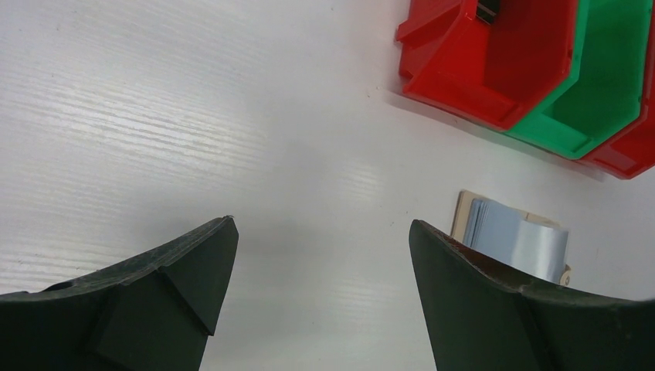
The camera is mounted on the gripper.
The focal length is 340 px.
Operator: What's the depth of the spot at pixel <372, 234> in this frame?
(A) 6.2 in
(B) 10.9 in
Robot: B
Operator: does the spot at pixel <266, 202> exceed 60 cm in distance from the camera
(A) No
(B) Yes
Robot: A
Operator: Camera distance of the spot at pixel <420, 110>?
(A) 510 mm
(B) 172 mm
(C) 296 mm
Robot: C
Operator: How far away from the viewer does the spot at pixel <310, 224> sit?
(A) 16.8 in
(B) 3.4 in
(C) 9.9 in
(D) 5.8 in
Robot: C
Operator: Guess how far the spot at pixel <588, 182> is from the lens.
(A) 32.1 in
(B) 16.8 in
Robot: B
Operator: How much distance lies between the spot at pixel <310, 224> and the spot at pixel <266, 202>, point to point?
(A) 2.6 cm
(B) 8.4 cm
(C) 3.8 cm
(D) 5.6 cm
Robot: C
